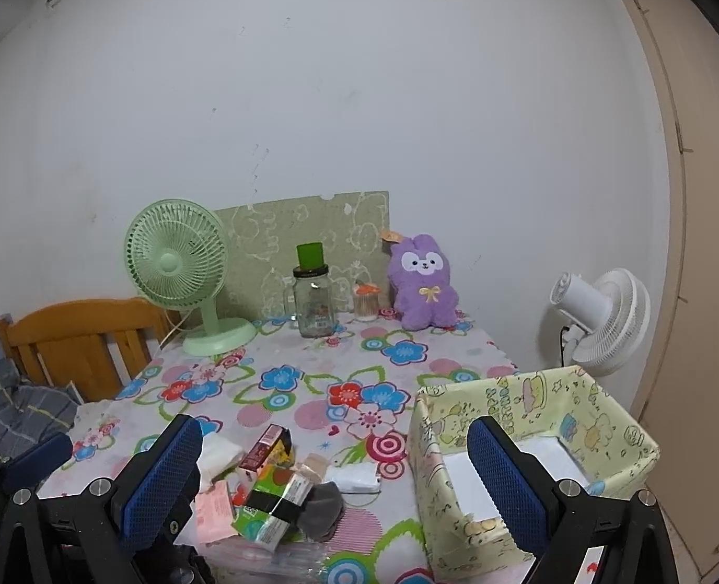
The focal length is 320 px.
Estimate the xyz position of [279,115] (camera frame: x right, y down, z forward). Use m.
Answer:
(-0.176, -0.416, 0.654)

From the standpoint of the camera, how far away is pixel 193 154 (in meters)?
0.657

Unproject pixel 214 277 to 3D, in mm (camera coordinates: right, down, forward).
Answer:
(-263, -31, 547)

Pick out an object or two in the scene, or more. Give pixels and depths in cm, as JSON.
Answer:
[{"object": "box", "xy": [535, 439], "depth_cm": 30.5}]

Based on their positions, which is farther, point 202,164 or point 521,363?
point 521,363

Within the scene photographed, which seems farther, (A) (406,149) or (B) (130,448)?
(A) (406,149)

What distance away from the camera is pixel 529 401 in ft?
0.955

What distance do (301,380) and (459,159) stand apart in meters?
0.612

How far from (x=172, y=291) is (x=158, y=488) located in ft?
1.780

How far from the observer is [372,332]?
655 millimetres

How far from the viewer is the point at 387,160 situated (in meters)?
0.703

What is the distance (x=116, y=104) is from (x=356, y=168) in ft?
2.280

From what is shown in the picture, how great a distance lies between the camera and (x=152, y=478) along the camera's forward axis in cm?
6.3

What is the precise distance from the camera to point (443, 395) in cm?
28.6

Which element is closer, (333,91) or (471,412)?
(471,412)

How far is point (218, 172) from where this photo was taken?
67.8cm

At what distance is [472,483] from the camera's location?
267 millimetres

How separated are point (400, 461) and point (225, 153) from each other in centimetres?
71.9
